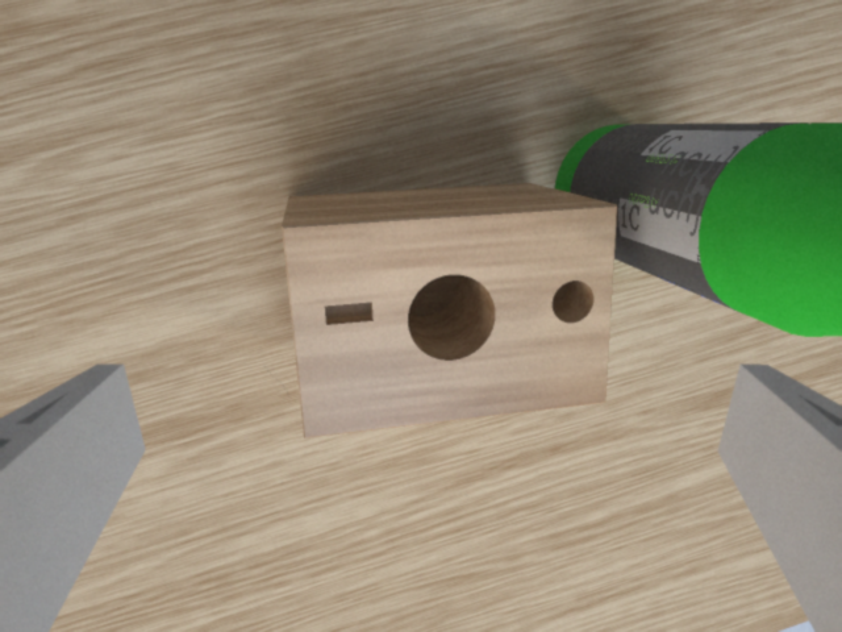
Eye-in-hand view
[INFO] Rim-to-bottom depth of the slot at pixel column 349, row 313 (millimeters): 6mm
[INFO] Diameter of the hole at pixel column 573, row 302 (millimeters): 13mm
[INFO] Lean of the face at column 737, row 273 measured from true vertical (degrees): 1°
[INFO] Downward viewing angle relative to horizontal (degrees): 70°
